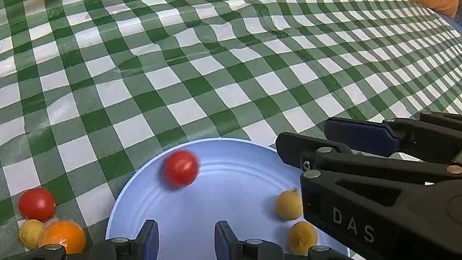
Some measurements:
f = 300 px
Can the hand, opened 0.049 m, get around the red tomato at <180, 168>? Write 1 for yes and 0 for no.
1
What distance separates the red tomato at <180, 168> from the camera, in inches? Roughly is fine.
10 in
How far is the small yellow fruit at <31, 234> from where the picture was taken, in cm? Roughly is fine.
22 cm
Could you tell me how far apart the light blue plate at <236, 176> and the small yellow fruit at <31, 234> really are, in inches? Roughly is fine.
7 in
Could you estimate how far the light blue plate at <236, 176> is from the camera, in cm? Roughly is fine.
28 cm
